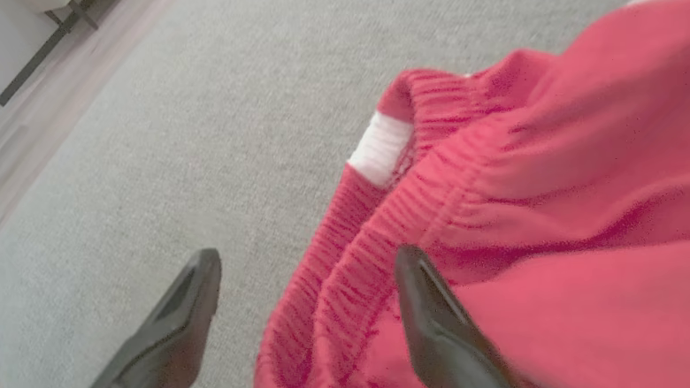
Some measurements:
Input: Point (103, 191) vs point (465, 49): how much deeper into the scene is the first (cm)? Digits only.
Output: 10.5
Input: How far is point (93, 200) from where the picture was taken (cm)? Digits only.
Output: 30.5
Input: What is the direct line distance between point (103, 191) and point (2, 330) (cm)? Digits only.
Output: 12.5
